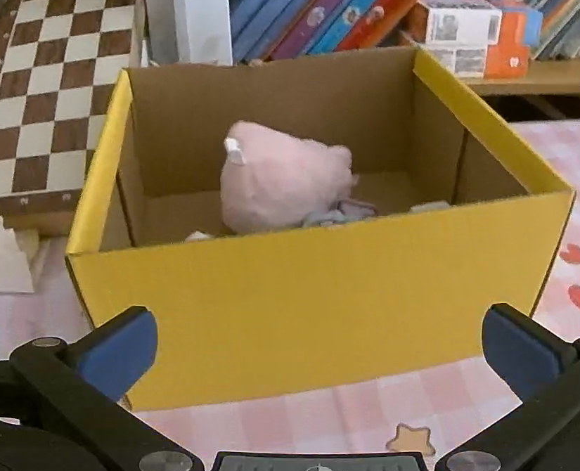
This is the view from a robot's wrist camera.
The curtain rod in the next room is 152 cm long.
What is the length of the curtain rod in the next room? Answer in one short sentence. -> The curtain rod is 152 cm long.
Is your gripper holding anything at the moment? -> No, my gripper is open and isn't holding anything.
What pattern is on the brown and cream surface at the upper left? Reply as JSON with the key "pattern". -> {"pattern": "checkered"}
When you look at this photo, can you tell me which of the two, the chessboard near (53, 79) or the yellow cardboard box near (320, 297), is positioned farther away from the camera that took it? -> The chessboard lies farther out.
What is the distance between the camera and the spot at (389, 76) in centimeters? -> Its depth is about 39.3cm.
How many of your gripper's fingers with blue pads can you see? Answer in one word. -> Two
